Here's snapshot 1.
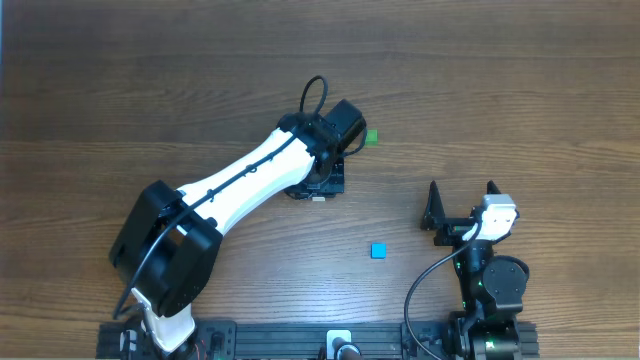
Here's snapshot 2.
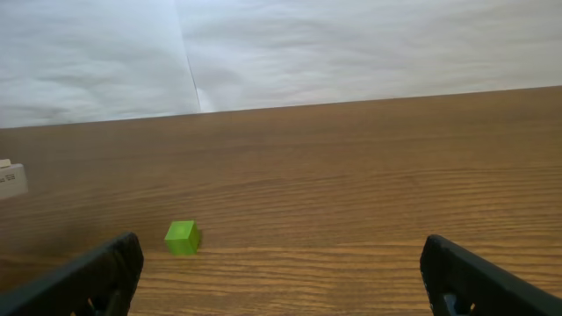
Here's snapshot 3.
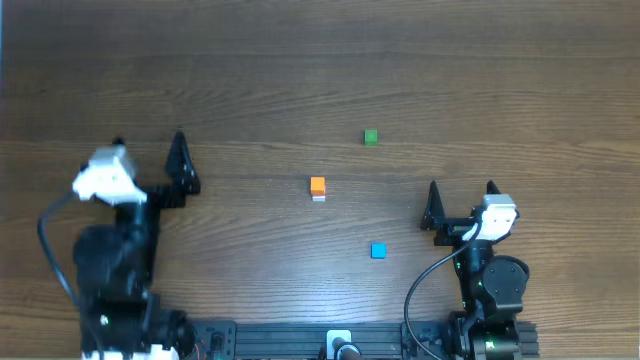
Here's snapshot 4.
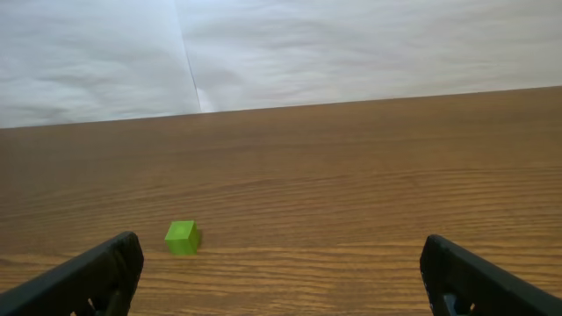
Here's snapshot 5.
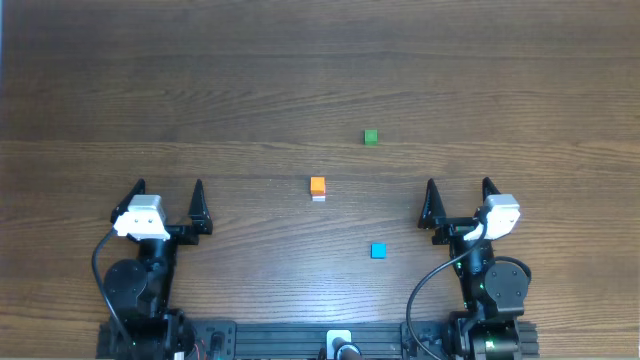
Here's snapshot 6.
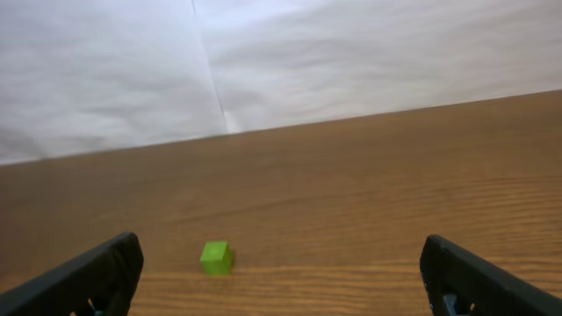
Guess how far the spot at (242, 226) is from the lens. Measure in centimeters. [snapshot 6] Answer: About 39.1 cm
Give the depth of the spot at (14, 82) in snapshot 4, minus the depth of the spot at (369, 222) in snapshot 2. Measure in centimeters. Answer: 31.1 cm
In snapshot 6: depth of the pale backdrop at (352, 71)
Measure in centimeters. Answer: About 58.0 cm
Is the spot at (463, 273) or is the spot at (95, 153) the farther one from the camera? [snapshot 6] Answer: The spot at (95, 153)
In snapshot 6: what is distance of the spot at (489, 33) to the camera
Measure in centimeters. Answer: About 52.1 cm
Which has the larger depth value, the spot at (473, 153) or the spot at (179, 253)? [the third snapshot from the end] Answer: The spot at (473, 153)
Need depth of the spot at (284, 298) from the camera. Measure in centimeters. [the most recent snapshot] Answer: About 28.6 cm
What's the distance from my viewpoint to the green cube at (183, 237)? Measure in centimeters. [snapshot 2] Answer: About 30.4 cm
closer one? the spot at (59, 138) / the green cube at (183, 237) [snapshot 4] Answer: The green cube at (183, 237)
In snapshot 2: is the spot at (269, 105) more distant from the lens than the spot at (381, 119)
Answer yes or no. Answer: Yes
